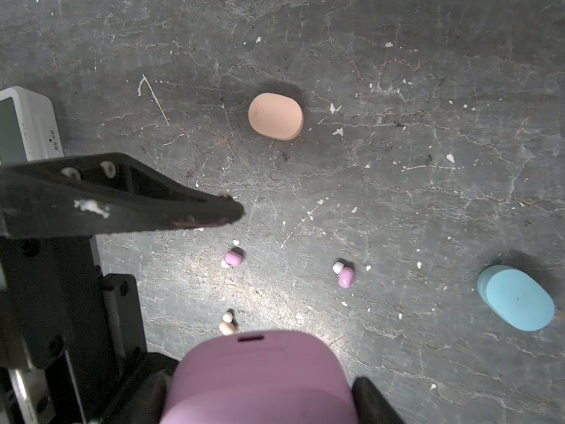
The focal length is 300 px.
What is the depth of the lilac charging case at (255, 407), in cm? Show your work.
Physical span ≈ 5.2 cm
Edges: (162, 417), (351, 397)
Apparent span = sqrt((351 - 162)^2 + (417 - 397)^2) = 190 px
Depth = focal length * physical span / apparent span = 300 * 5.2 / 190 = 8.2 cm
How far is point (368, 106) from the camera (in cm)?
30.9
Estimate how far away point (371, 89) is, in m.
0.307
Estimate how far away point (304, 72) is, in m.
0.323
